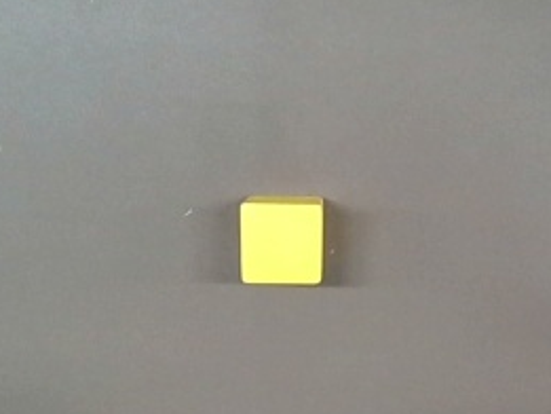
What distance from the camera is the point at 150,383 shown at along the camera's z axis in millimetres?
579

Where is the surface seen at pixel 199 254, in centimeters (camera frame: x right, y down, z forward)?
(-5.1, 3.3, 56.4)

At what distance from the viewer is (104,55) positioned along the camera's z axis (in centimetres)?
55.7

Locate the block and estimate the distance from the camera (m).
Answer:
(281, 243), 0.504 m

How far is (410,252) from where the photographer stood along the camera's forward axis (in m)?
0.547

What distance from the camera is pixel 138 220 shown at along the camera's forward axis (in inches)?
22.29

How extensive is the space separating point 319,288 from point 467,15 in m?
0.200

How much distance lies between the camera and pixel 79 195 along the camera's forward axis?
0.569 meters

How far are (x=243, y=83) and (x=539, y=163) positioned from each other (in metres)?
0.199

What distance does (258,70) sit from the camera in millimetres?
546

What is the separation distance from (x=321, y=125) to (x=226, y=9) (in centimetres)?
9.3

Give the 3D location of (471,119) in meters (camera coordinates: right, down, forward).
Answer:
(0.127, -0.056, 0.533)

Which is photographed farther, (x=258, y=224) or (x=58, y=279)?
(x=58, y=279)

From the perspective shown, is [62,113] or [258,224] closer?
[258,224]

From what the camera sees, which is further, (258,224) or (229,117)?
(229,117)

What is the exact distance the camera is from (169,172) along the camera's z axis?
0.560 metres

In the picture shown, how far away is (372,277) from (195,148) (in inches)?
5.71

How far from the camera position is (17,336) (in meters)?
0.586
